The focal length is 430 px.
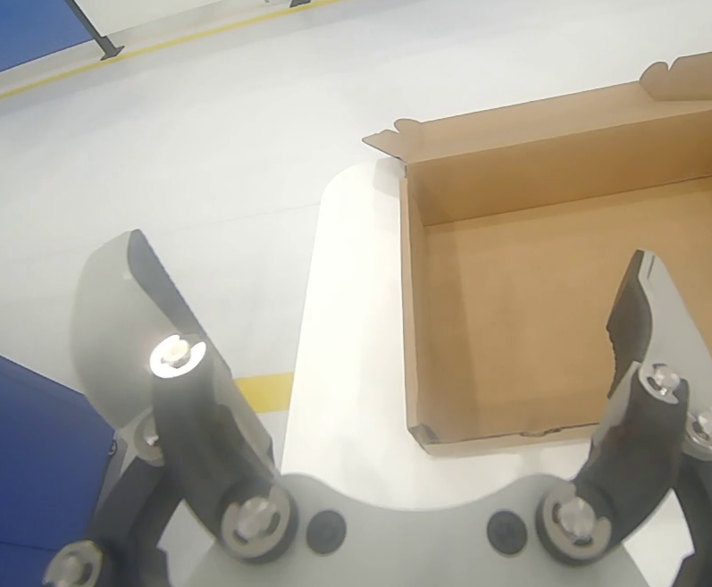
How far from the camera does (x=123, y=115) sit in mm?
2502

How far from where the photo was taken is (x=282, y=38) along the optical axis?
2.506 meters

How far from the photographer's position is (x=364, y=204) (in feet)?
1.528

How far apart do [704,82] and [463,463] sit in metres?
0.416

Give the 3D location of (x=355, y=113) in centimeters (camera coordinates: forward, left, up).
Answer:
(183.4, 1.1, 79.1)

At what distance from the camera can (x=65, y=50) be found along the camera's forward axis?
129.70 inches

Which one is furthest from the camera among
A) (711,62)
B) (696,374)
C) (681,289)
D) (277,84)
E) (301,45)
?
(301,45)

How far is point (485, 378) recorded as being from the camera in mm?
312

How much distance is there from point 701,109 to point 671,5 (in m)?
2.081

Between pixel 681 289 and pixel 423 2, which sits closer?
pixel 681 289

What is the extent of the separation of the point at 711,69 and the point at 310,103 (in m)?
1.882

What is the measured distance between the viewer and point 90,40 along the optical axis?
10.435 feet

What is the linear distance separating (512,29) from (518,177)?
1.997 metres

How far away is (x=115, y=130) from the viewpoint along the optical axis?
2407 mm

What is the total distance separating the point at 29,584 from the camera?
0.986m

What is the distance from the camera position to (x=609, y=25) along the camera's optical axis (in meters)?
1.647

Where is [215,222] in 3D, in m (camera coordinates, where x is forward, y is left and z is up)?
(1.703, 0.534, 0.272)

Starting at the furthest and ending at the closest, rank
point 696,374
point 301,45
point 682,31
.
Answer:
point 301,45
point 682,31
point 696,374

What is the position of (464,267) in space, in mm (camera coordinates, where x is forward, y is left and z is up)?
(369, -94, 22)

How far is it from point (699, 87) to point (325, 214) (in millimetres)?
406

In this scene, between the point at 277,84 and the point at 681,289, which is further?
the point at 277,84

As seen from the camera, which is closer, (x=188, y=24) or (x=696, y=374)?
(x=696, y=374)

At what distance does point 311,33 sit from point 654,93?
8.210 ft
